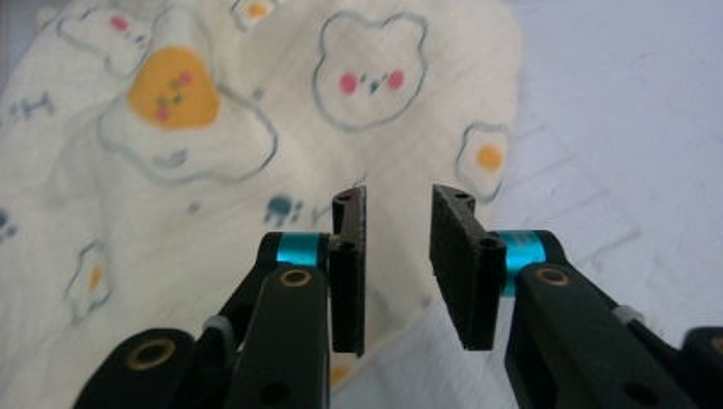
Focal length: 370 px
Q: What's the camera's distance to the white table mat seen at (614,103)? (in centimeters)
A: Roughly 17.4 cm
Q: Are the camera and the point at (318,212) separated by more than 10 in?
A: No
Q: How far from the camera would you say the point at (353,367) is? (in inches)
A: Roughly 5.0 in
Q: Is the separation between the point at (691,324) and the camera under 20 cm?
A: Yes
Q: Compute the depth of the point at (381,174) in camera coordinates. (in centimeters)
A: Roughly 15.3 cm
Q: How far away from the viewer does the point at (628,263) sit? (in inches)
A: Roughly 5.4 in
